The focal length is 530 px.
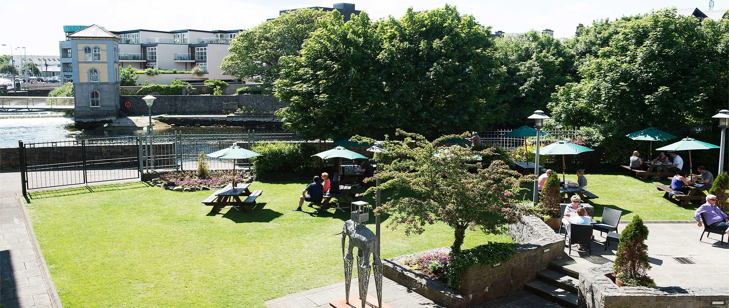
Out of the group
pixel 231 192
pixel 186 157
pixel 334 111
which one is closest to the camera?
pixel 231 192

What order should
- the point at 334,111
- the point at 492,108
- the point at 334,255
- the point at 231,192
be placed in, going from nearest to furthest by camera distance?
the point at 334,255, the point at 231,192, the point at 334,111, the point at 492,108

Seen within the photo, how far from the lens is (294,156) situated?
68.7ft

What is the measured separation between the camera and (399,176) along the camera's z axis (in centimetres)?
1025

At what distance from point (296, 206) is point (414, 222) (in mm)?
7169

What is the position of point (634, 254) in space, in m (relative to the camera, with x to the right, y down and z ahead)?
(4.17, 1.55, 8.18)

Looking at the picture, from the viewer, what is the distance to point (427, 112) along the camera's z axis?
2097 cm

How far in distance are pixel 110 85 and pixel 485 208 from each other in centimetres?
5519

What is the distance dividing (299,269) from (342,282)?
1.11 meters

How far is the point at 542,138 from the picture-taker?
979 inches

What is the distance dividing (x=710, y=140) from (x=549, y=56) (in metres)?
19.3

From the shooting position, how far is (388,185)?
10539mm

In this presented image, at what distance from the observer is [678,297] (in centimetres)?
786

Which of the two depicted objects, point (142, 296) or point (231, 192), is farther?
point (231, 192)

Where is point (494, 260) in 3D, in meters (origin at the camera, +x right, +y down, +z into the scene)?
(2.31, 1.88, 9.38)

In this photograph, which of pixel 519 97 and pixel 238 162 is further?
pixel 519 97

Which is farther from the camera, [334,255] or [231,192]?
[231,192]

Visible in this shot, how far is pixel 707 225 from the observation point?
39.5ft

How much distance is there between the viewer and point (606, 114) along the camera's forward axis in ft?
74.4

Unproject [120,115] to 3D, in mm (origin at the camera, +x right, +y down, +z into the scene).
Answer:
(-26878, -4248, 58188)

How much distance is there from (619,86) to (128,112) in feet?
174

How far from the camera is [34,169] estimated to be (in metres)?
21.3

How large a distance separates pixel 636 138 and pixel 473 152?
12.6 m
